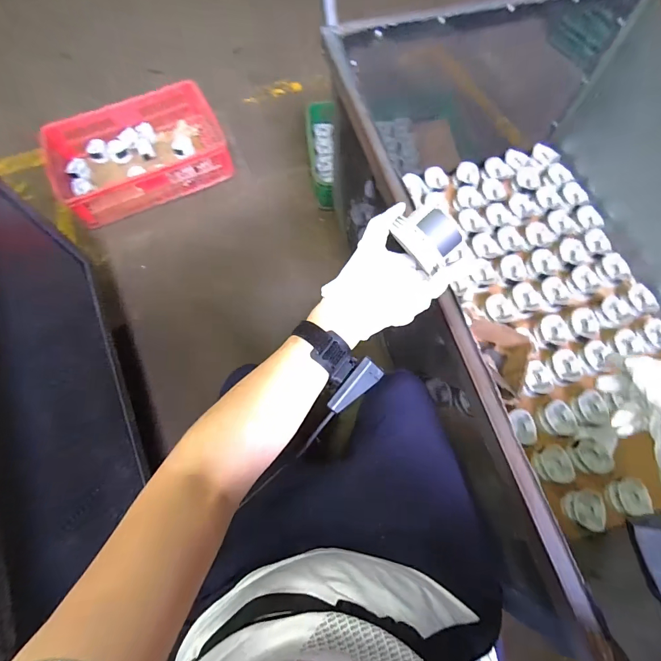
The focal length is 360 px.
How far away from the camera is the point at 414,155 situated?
1.41 m

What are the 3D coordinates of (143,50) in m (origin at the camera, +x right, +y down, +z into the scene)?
(-0.810, -1.215, 1.576)

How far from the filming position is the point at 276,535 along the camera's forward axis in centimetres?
43.4

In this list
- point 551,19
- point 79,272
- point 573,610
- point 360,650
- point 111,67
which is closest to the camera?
point 360,650

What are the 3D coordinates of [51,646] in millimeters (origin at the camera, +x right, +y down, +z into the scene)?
(-145, 165, 189)

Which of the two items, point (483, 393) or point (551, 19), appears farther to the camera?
point (551, 19)

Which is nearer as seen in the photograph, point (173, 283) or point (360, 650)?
point (360, 650)

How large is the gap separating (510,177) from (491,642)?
113.8 cm

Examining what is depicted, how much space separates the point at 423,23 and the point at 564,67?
0.82 m

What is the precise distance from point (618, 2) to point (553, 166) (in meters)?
0.37

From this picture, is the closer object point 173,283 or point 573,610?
point 573,610

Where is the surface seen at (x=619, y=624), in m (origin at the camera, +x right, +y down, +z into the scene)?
(0.445, 0.453, 0.558)

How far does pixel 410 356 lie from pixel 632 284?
0.66 m

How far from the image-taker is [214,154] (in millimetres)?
1369

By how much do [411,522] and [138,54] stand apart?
204.4 centimetres

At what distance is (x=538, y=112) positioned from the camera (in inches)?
54.47

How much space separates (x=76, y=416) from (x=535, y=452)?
0.96 m

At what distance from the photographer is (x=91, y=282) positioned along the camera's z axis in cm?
99.6

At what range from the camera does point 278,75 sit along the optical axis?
1614 mm

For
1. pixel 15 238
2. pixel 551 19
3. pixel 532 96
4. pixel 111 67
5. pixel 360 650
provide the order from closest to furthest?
pixel 360 650 → pixel 15 238 → pixel 551 19 → pixel 532 96 → pixel 111 67

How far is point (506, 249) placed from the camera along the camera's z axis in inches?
39.89

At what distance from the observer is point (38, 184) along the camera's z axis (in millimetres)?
1487

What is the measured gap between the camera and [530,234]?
1034 mm
